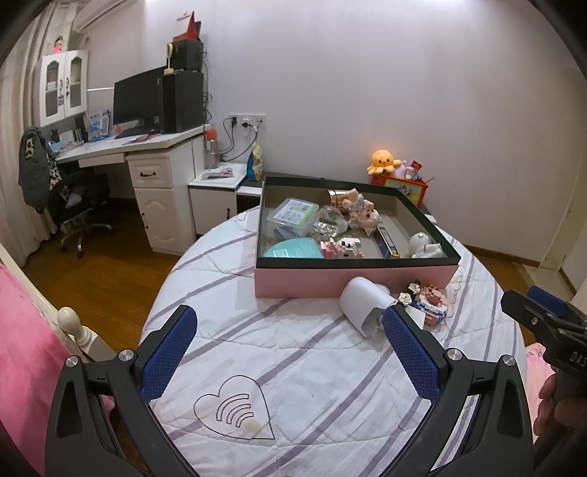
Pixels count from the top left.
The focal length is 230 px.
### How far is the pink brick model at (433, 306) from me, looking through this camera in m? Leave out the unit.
0.229

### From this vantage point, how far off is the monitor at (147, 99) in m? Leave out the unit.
1.079

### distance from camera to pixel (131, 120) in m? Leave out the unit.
1.164

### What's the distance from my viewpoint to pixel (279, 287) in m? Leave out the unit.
0.249

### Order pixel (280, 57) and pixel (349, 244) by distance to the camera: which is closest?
pixel (349, 244)

